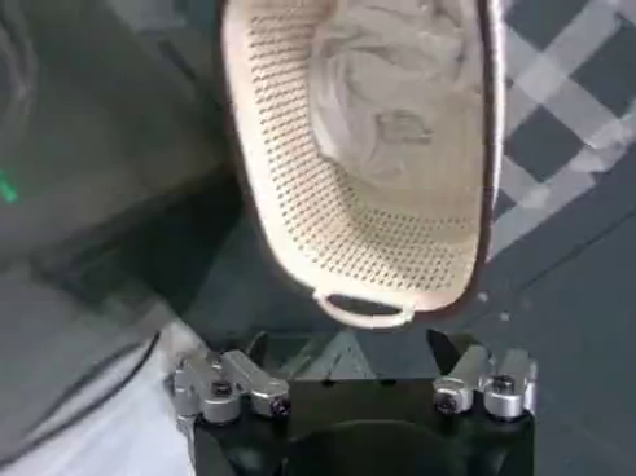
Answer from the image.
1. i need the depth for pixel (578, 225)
48.2 centimetres.
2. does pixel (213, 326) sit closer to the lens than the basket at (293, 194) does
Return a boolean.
False
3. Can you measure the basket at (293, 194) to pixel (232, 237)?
26.1 centimetres.
